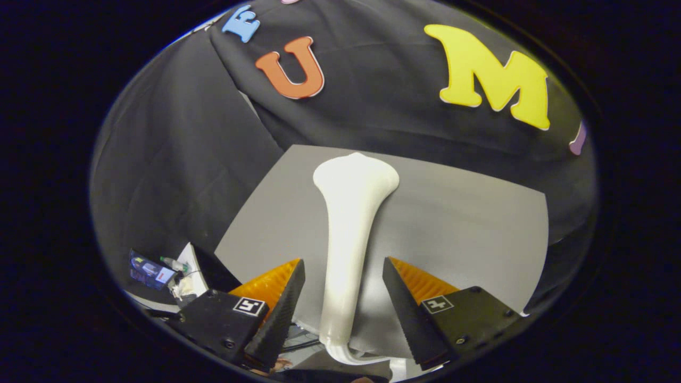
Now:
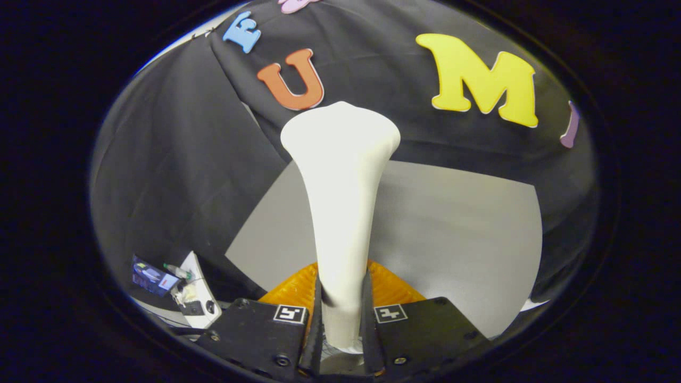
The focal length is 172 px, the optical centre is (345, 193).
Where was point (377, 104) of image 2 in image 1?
[381, 94]
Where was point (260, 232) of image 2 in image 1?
[246, 231]
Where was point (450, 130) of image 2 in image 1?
[458, 125]
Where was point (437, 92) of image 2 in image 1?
[446, 85]
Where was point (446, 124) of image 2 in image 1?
[453, 119]
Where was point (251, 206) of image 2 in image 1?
[248, 196]
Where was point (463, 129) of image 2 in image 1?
[471, 126]
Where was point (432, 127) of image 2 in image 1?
[439, 121]
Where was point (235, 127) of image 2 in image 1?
[232, 117]
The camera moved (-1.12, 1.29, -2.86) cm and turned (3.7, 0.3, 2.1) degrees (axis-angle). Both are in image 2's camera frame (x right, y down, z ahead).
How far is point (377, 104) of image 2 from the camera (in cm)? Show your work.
Match in image 1: (381, 94)
Lens distortion: too large to triangulate
Estimated depth ≈ 45.2 cm
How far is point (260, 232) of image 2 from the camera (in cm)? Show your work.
Match in image 1: (246, 231)
Lens distortion: too large to triangulate
Estimated depth ≈ 24.1 cm
